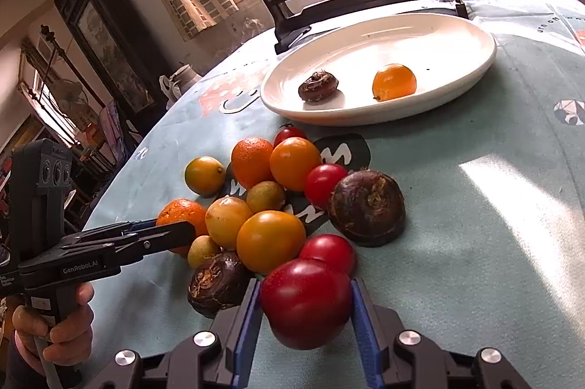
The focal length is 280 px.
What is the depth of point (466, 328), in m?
0.101
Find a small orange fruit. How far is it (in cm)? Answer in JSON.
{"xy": [396, 81], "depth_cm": 18.7}
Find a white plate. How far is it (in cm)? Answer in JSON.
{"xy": [448, 53], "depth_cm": 23.4}
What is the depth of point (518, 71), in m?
0.172
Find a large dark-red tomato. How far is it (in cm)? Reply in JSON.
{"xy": [305, 297], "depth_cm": 10.2}
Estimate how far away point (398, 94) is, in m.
0.189
